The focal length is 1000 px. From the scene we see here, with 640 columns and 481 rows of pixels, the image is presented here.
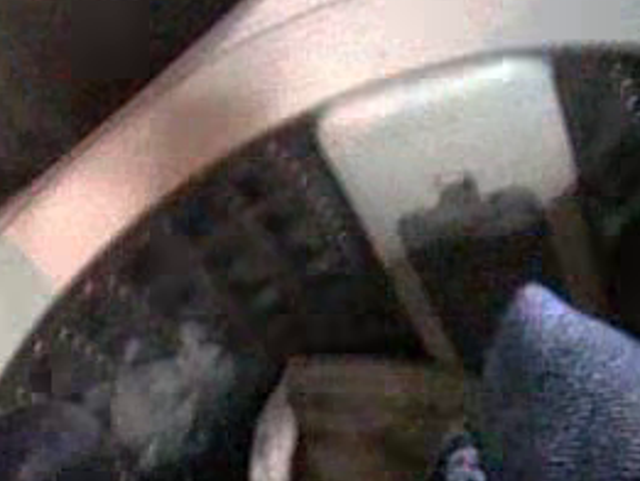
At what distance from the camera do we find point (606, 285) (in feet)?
1.633

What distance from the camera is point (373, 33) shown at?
1.136 ft

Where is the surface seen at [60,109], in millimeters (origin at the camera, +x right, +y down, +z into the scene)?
(-77, -39, 297)

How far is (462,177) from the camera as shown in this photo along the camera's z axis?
42.8cm

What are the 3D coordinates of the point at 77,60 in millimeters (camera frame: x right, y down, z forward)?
(-70, -51, 290)

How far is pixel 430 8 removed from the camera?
0.343 metres

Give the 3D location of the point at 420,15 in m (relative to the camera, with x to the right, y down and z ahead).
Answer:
(0.032, -0.073, 0.345)

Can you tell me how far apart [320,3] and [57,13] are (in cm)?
9.1

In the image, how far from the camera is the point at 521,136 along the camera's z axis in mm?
411

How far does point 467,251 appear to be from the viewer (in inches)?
18.50

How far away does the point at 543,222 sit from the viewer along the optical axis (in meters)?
0.465

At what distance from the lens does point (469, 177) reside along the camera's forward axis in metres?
0.429

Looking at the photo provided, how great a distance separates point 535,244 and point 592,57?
0.415ft

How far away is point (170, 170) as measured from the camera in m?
0.352
